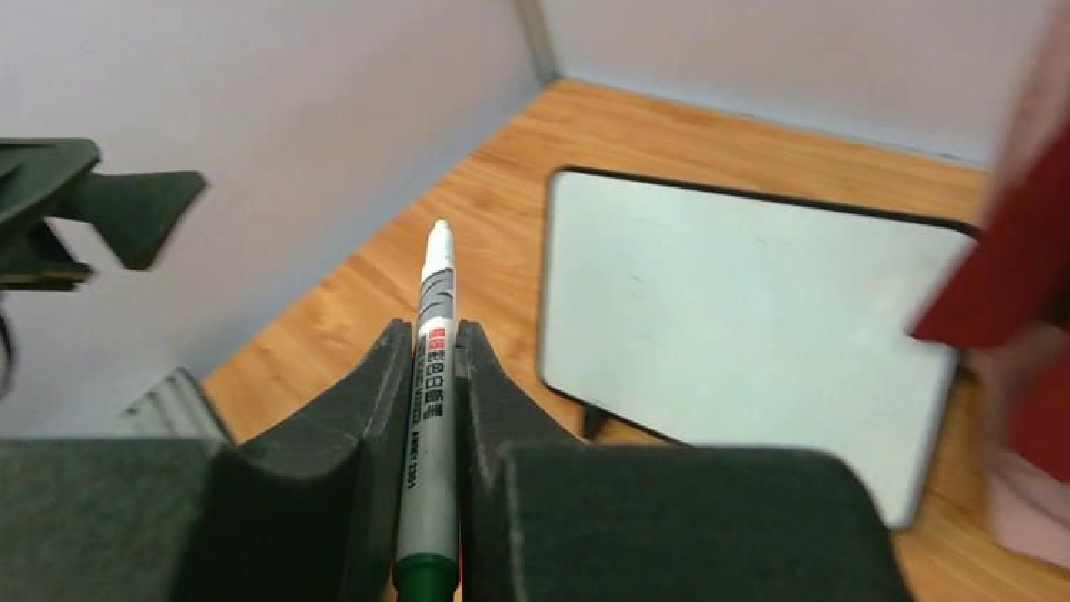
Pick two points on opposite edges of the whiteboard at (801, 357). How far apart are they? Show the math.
Actual size ~ 29.2 cm
Endpoints: (542, 320), (949, 378)
Size in the image = sqrt((949 - 542)**2 + (378 - 320)**2) = 411 px
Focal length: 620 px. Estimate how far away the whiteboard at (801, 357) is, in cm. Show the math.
Depth = focal length * actual size / size in the image = 620 * 29.2 / 411 = 44.0 cm
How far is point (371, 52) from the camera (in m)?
0.83
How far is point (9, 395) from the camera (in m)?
0.70
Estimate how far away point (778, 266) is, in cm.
41.1
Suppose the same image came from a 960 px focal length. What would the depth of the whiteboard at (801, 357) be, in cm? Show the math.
Depth = focal length * actual size / size in the image = 960 * 29.2 / 411 = 68.2 cm
